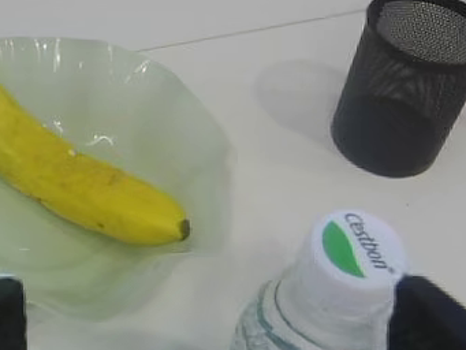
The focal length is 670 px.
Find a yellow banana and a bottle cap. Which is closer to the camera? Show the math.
Yellow banana: pixel (89, 192), depth: about 39.3 cm
Bottle cap: pixel (353, 259), depth: about 21.0 cm
Depths: 21.0 < 39.3
Closer: bottle cap
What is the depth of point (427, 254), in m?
0.436
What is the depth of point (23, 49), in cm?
45.8
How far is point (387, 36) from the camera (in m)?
0.465
